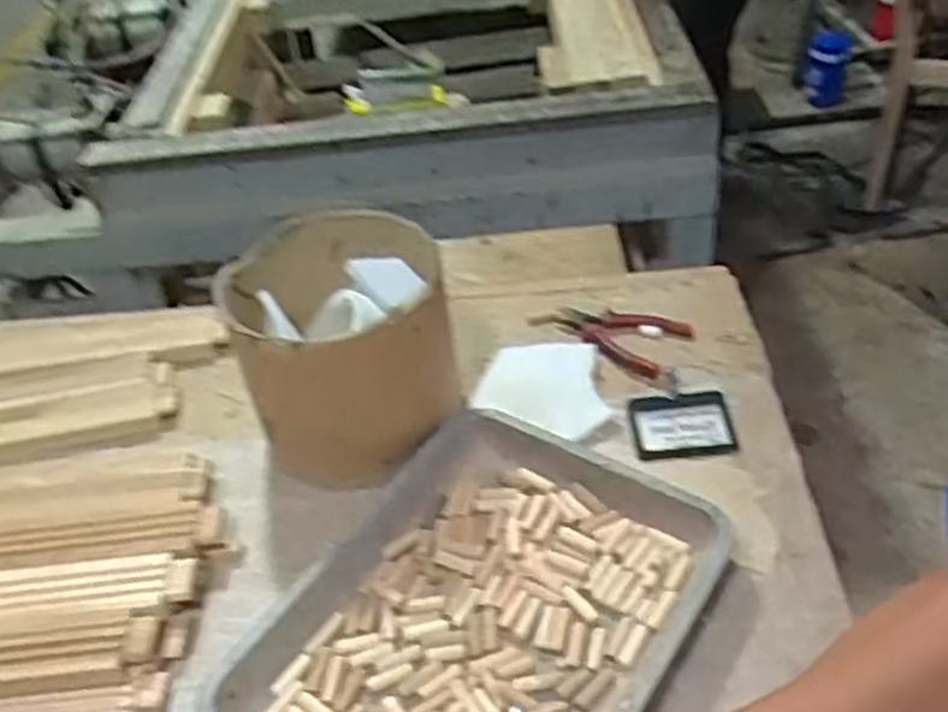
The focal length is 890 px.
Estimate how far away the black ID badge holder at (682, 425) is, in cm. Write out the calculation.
Opposite edges: (630, 431), (731, 420)
Actual size: about 10.4 cm
Size in pixels = sqrt((731 - 630)^2 + (431 - 420)^2) = 102 px
Depth = focal length * actual size / size in pixels = 890 * 10.4 / 102 = 90.7 cm
